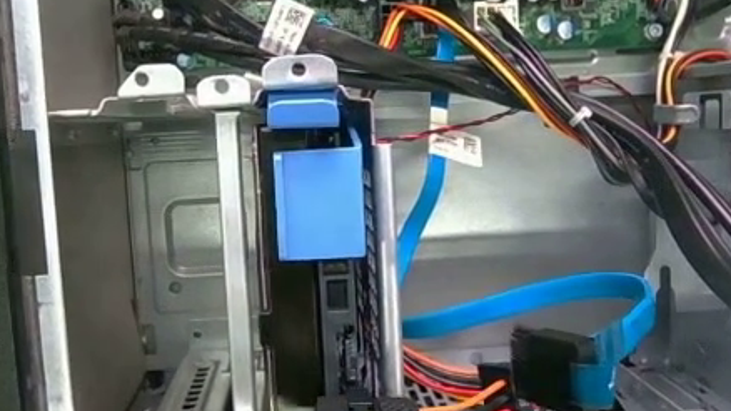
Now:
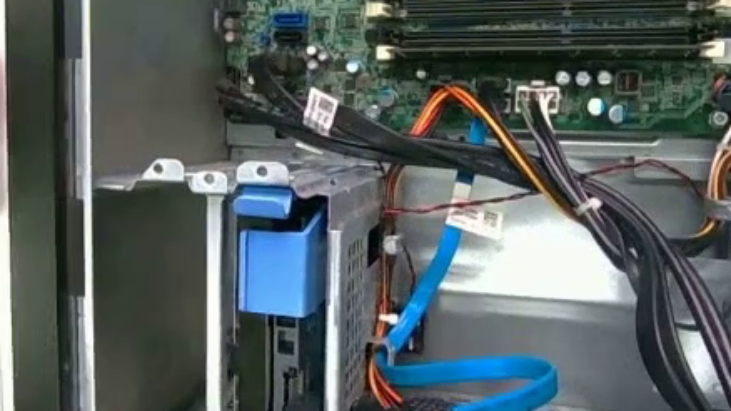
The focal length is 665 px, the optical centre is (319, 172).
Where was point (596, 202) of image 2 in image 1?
[588, 112]
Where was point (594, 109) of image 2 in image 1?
[544, 26]
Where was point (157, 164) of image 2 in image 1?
[140, 73]
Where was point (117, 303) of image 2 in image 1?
hidden
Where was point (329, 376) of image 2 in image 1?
[389, 330]
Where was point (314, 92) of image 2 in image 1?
[283, 1]
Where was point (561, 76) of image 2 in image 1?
out of view
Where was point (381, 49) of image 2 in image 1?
out of view
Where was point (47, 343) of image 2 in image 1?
out of view
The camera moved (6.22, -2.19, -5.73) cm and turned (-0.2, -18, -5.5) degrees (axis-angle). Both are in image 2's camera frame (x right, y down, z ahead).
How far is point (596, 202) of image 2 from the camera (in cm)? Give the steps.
Match in image 1: (588, 112)
Lens distortion: small
With the camera's turn undone = (588, 112) rotated by (0.2, 18, 5.5) degrees = (883, 140)
Disparity in x = 883 - 596 = 287 px
Pixels from centre = 883 - 319 = 564 px
Depth = (focal length · move right - pixels from centre · move ahead) / disparity = (665 · 6.22 - 564 · (-5.73)) / 287 = (4136.3 - (-3231.72)) / 287 = 7368.02 / 287 = 25.7 cm
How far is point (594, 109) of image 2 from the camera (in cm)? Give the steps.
Match in image 1: (544, 26)
Lens distortion: small
With the camera's turn undone = (544, 26) rotated by (0.2, 18, 5.5) degrees = (832, 34)
Disparity in x = 832 - 594 = 238 px
Pixels from centre = 832 - 319 = 513 px
Depth = (focal length · move right - pixels from centre · move ahead) / disparity = (665 · 6.22 - 513 · (-5.73)) / 238 = (4136.3 - (-2939.49)) / 238 = 7075.79 / 238 = 29.7 cm
